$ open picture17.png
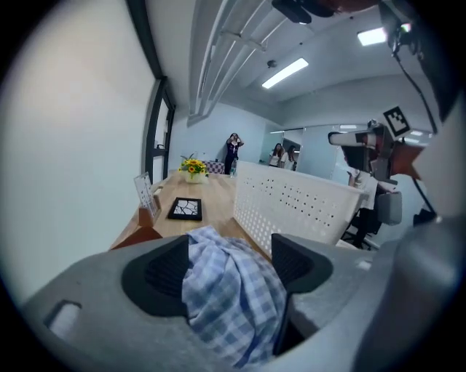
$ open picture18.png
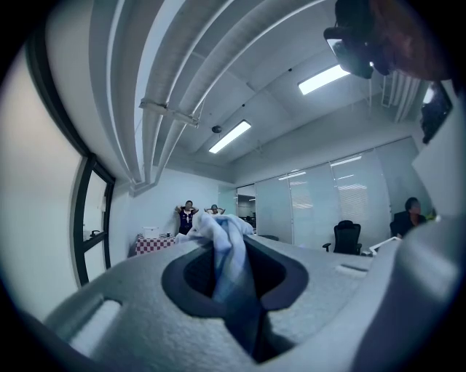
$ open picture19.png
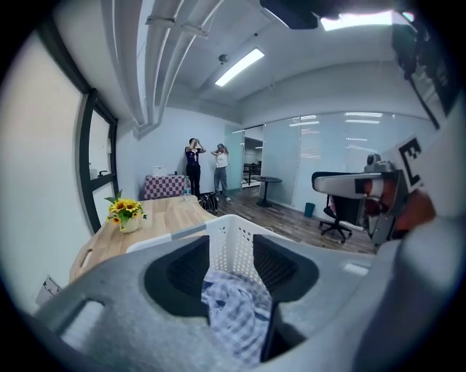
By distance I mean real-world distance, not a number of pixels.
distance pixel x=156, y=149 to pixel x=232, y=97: 2.61 metres
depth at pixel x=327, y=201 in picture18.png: 1.76 metres
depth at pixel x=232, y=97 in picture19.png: 2.86 metres
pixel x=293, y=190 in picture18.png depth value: 2.38 metres
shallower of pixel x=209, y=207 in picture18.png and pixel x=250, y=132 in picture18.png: pixel x=250, y=132 in picture18.png
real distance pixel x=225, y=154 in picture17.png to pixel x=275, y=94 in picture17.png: 2.41 metres
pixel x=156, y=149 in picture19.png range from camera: 2.12 metres
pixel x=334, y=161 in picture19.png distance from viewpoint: 1.64 metres
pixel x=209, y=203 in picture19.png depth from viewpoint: 2.01 metres
